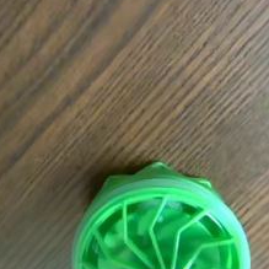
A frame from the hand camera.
Q: Out of the surface at (96,222) and the surface at (41,201), which is closer in?
A: The surface at (96,222) is closest.
Q: I want to know how far the disc seen at (161,250) is from the camera.
A: It's roughly 4.4 inches from the lens.
Q: The surface at (140,209) — depth?
A: It's 4.5 inches away.
Q: depth of the surface at (199,163)
A: 5.3 inches or so.
Q: how far away is the surface at (156,189) from the camera in this shot
A: Close to 4.4 inches.
Q: Where along the depth axis is the surface at (62,110), counting from the camera?
A: Close to 5.2 inches.
Q: Say the depth of the surface at (213,42).
A: 5.0 inches or so.
